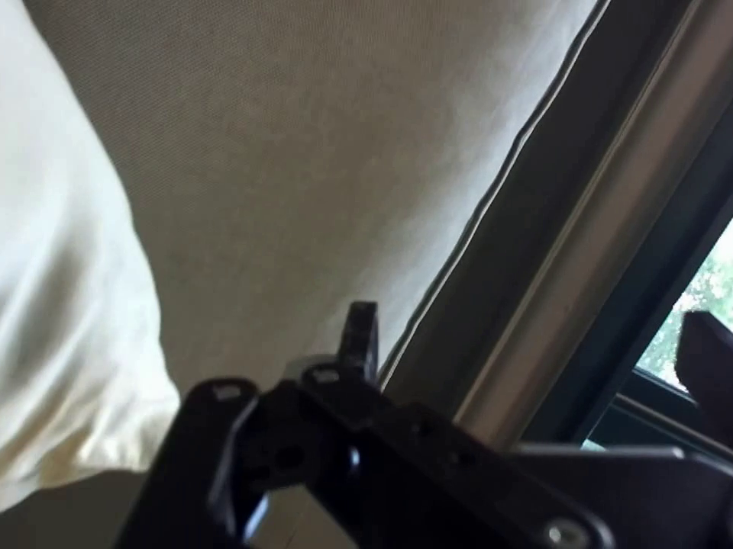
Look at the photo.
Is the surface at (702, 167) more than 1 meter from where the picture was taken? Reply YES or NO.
NO

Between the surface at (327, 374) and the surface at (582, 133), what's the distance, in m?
0.668

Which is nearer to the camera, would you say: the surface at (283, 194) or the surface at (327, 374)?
surface at (327, 374)

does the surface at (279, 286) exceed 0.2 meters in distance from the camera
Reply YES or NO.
YES

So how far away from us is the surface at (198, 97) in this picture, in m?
0.278

